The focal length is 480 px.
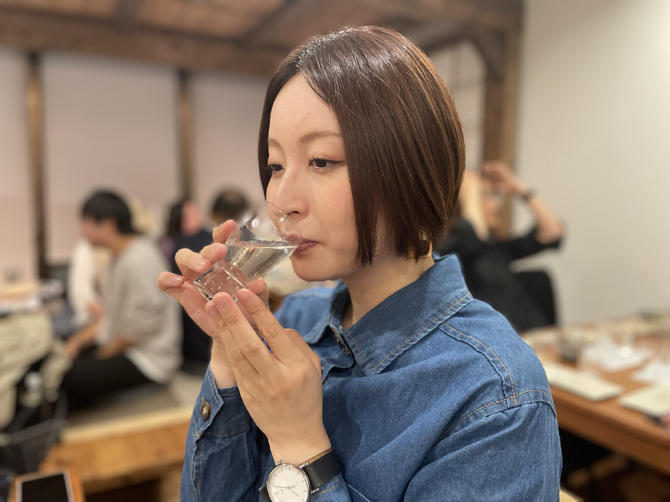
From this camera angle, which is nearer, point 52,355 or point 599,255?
point 52,355

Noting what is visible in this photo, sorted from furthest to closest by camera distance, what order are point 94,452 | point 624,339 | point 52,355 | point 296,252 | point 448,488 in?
point 52,355 → point 624,339 → point 94,452 → point 296,252 → point 448,488

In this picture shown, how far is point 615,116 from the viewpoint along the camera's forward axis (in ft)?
10.3

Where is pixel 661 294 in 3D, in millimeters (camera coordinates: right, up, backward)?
(2030, -272, -2977)

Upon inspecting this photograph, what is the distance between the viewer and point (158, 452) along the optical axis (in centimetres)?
172

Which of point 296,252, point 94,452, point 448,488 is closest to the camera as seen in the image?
point 448,488

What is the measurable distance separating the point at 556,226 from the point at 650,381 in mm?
1153

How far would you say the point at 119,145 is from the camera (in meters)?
5.29

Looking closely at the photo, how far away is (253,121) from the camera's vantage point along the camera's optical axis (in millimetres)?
5926

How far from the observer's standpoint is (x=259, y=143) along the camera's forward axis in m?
0.81

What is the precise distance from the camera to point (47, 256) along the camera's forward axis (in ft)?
16.3

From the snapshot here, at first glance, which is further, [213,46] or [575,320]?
[213,46]

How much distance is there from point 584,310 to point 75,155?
5054 millimetres

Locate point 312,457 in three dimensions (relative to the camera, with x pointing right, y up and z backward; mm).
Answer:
(-30, -277, -643)

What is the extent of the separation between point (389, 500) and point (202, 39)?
18.2 ft

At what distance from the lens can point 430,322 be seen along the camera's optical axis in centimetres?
72

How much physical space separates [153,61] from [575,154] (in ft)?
13.7

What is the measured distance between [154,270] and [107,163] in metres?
2.77

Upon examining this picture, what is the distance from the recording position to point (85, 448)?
1.73 metres

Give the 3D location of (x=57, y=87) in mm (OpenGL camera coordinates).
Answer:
(-2870, 1687, -4953)

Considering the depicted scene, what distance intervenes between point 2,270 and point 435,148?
536 centimetres

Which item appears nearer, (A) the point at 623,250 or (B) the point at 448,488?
(B) the point at 448,488

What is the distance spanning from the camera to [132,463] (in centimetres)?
165
